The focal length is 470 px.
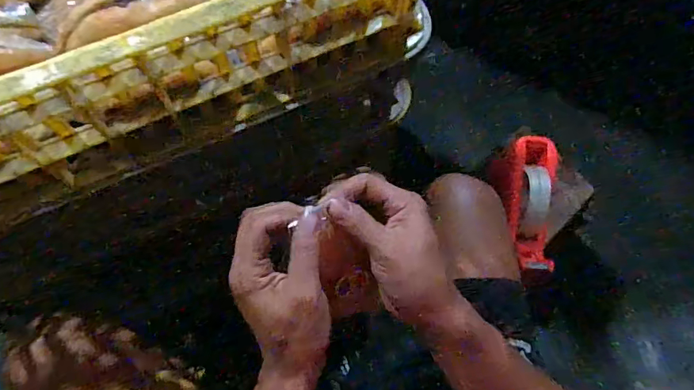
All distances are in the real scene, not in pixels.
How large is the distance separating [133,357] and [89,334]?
0.05m

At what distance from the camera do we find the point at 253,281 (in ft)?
1.06

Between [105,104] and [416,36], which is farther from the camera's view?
[416,36]

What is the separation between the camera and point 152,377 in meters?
0.44

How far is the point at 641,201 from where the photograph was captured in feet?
1.78

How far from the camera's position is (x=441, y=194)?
59.0 centimetres

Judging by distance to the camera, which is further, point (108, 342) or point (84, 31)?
point (108, 342)

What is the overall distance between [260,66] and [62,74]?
14.1 cm

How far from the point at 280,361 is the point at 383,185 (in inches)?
5.80

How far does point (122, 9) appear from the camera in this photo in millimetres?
335

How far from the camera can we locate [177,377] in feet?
1.49

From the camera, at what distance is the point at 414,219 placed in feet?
1.15

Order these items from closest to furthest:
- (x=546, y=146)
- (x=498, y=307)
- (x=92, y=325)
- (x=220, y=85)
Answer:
(x=220, y=85) → (x=92, y=325) → (x=498, y=307) → (x=546, y=146)

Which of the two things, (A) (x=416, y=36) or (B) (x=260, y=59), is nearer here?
(B) (x=260, y=59)

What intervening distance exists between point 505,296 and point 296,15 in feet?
1.33

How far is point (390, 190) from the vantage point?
0.36m

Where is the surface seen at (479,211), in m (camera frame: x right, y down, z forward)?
(0.166, 0.020, 0.588)

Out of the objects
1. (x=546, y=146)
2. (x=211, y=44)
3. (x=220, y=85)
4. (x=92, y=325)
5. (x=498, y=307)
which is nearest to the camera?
(x=211, y=44)

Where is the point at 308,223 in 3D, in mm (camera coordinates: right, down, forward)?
(-27, 20, 332)

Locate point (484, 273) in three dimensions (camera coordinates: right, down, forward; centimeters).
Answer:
(16.6, 9.5, 56.6)

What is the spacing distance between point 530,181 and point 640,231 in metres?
0.14

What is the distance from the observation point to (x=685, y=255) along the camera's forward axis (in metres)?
0.51

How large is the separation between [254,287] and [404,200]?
0.414 feet
